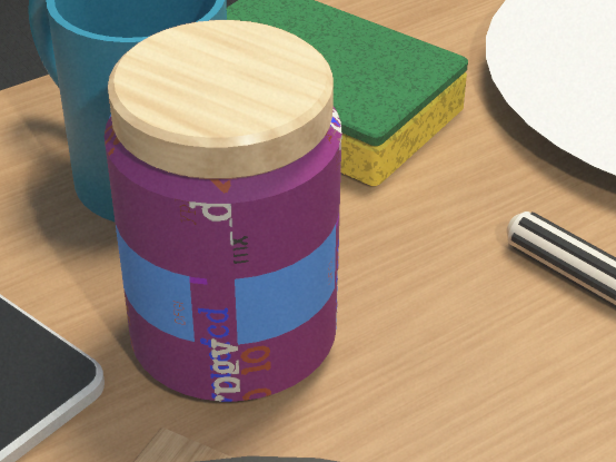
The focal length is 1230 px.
1. What distance separates the jar at (226, 206) from the camera, in mm?
359 millimetres
2. What distance separates pixel (72, 18) from the camera, in mm?
482 millimetres
3. What distance separates pixel (171, 295) from the camera, in mm?
387 millimetres
4. What distance separates pixel (75, 12) from the camera, in mm?
483 millimetres
5. What distance separates pixel (171, 125) from the camera, in mm?
354 millimetres
6. What distance separates pixel (162, 210) from the camera, in mm?
365 millimetres
7. Which is closer to the camera if you compare pixel (219, 96) and pixel (105, 246)?
pixel (219, 96)
